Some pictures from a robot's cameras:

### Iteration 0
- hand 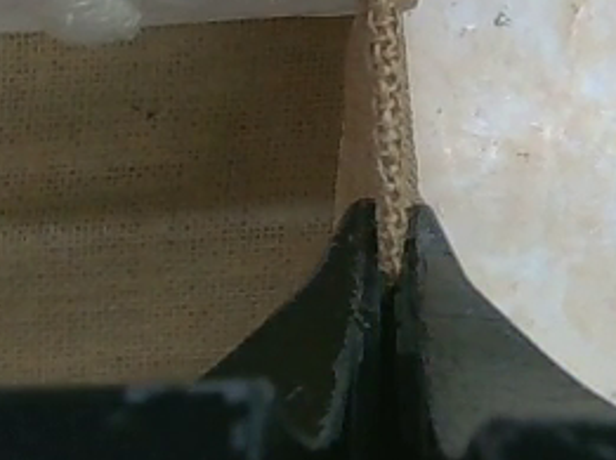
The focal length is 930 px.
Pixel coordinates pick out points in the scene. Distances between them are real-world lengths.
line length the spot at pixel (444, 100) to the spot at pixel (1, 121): 4.8 inches

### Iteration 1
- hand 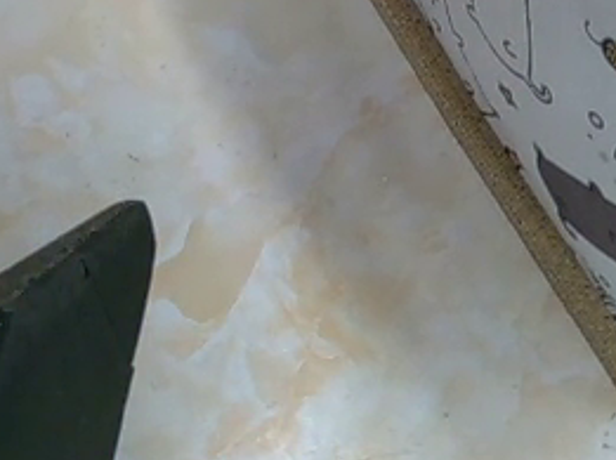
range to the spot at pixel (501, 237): 12.6 inches
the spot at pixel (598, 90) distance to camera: 8.4 inches
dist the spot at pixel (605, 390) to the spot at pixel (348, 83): 5.5 inches
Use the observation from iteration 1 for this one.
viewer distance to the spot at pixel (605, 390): 12.7 inches
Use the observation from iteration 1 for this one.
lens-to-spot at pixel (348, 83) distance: 12.5 inches
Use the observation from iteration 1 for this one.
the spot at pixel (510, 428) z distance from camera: 12.5 inches
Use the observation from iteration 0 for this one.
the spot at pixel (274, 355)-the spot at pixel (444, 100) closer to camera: the spot at pixel (274, 355)
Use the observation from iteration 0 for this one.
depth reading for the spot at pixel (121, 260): 10.3 inches
